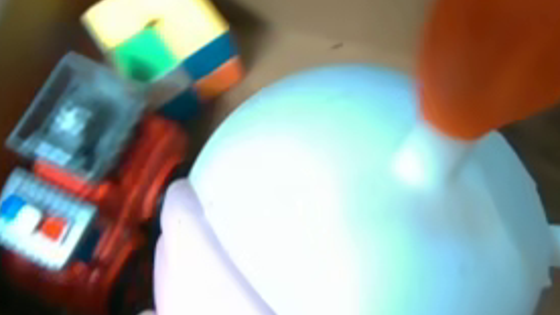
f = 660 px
Judging by eye, point (x=171, y=41) is 29.3 centimeters from the camera.
Judging by eye, point (x=55, y=163) is 24.9 centimeters from the camera.
Judging by eye, point (x=90, y=230) is 26.1 centimeters from the camera.
Judging by eye, point (x=17, y=309) is 29.1 centimeters from the camera.
Judging by eye, point (x=350, y=255) is 6.6 centimeters from the camera.
Judging by eye, point (x=72, y=84) is 26.6 centimeters from the camera.
Point (x=96, y=171) lies at roughly 25.2 centimeters from the camera.
Measured point to point, point (x=171, y=41) and point (x=17, y=309) are 13.7 centimeters apart.
